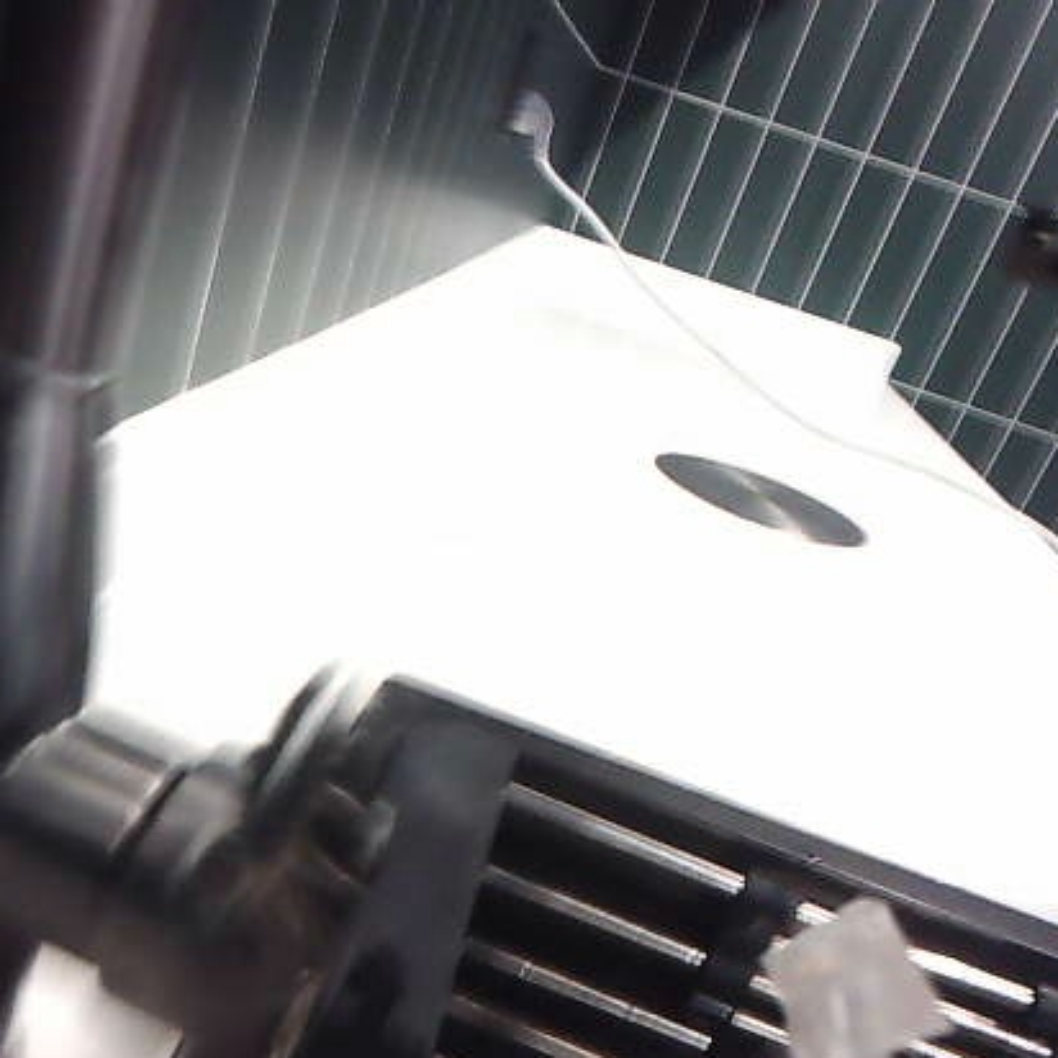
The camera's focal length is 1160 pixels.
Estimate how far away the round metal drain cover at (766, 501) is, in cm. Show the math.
Actual span: about 16.5 cm
Endpoints: (655, 460), (864, 538)
Apparent span = sqrt((864 - 655)^2 + (538 - 460)^2) = 223 px
Depth = focal length * actual span / apparent span = 1160 * 16.5 / 223 = 85.8 cm
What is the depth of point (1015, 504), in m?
1.861
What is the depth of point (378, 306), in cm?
78.8
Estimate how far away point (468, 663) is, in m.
0.470
